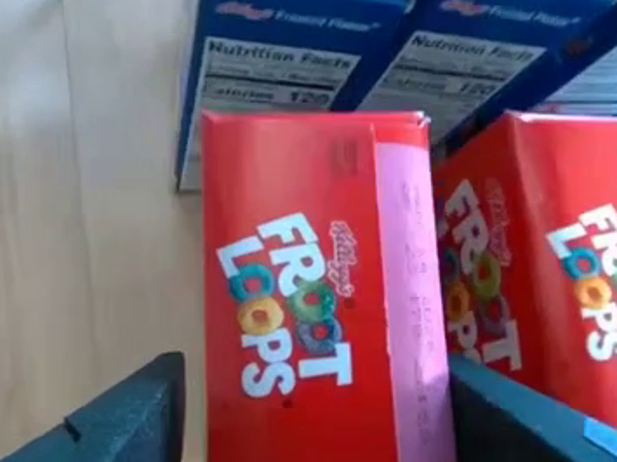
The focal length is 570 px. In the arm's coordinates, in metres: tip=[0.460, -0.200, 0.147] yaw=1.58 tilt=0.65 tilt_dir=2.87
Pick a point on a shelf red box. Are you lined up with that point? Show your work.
Shelf red box: at (329, 400)
Spot straight below the gripper: (315, 372)
Gap right in the image ≈ -0.004 m
Gap up in the image ≈ -0.006 m
Image right, in the arm's axes = (cos(yaw), sin(yaw)) = (cos(1.58), sin(1.58)) = (-0.009, 1.000)
Image up, in the arm's axes = (-sin(yaw), cos(yaw)) = (-1.000, -0.009)
Move = gap right × image right + gap up × image up = -0.004 × (-0.009, 1.000) + (-0.006) × (-1.000, -0.009) = (0.006, -0.004) m
New position = tip + move = (0.460, -0.200) + (0.006, -0.004) = (0.466, -0.204) m
Length of the move = √(0.006² + (-0.004)²) = 0.007 m
Lined up (within 0.02 m)? 0.007 < 0.02, so yes
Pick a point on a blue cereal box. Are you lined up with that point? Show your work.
Blue cereal box: at (294, 18)
Spot straight below the gripper: (315, 372)
Gap right in the image ≈ -0.004 m
Gap up in the image ≈ 0.078 m
Image right, in the arm's axes = (cos(yaw), sin(yaw)) = (cos(1.58), sin(1.58)) = (-0.009, 1.000)
Image up, in the arm's axes = (-sin(yaw), cos(yaw)) = (-1.000, -0.009)
Move = gap right × image right + gap up × image up = -0.004 × (-0.009, 1.000) + 0.078 × (-1.000, -0.009) = (-0.078, -0.005) m
New position = tip + move = (0.460, -0.200) + (-0.078, -0.005) = (0.382, -0.205) m
Length of the move = √((-0.078)² + (-0.005)²) = 0.078 m
Lined up (within 0.02 m)? 0.078 ≥ 0.02, so no
